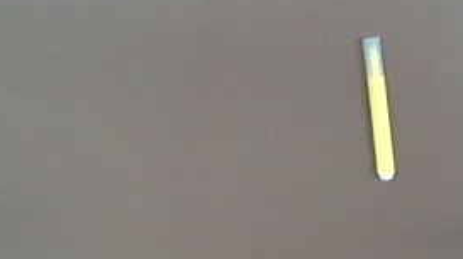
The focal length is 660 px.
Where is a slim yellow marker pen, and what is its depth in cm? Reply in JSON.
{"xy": [372, 46], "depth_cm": 59.4}
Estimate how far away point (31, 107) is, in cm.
60.7
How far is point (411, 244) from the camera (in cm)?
63.4
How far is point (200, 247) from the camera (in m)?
0.634
